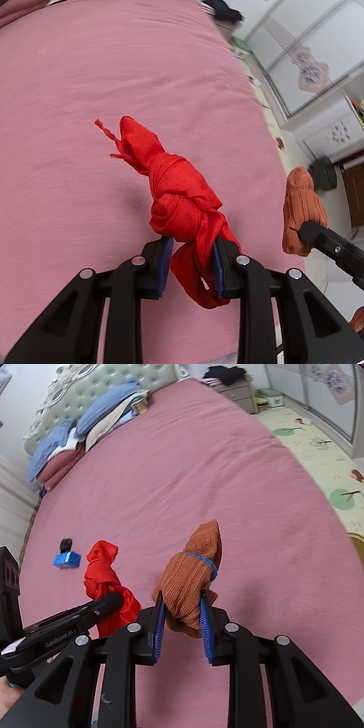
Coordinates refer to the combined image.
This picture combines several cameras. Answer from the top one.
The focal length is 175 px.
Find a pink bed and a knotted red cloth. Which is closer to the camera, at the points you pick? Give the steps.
Pink bed: pixel (90, 108), depth ≈ 28.3 cm
Knotted red cloth: pixel (178, 205), depth ≈ 9.4 cm
Compare the depths: 9.4 < 28.3
Closer: knotted red cloth
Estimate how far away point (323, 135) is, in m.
1.203
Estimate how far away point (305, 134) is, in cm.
136.3
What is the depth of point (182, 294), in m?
0.254
